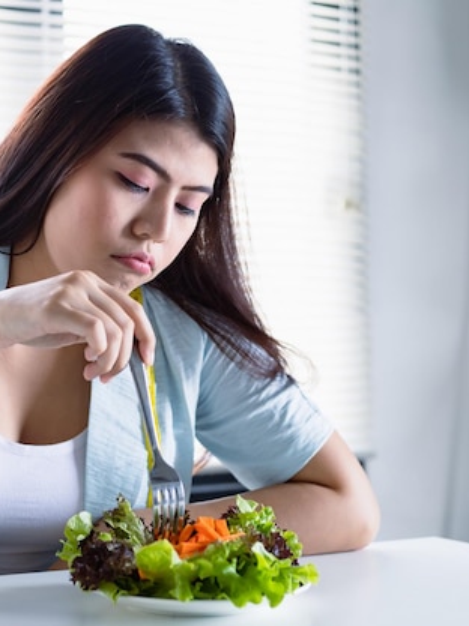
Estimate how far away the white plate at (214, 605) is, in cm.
92.7
